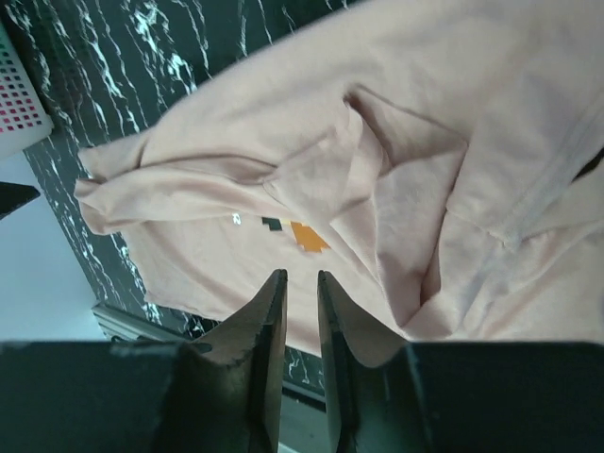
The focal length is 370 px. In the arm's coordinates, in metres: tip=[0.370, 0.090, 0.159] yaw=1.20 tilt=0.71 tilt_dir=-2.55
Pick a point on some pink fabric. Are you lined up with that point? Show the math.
Pink fabric: pixel (424, 142)
Where the gripper would land, going straight down: (396, 200)
Offset right in the image ≈ -0.002 m
Offset up in the image ≈ 0.026 m
Image right, in the arm's axes = (cos(yaw), sin(yaw)) = (cos(1.20), sin(1.20)) = (0.362, 0.932)
Image up, in the arm's axes = (-sin(yaw), cos(yaw)) = (-0.932, 0.362)
Move = offset right × image right + offset up × image up = -0.002 × (0.362, 0.932) + 0.026 × (-0.932, 0.362) = (-0.025, 0.008) m
New position = tip + move = (0.370, 0.090) + (-0.025, 0.008) = (0.345, 0.098) m
Distance to move = √((-0.025)² + 0.008²) = 0.026 m
Lined up (within 0.02 m)? 0.026 ≥ 0.02, so no
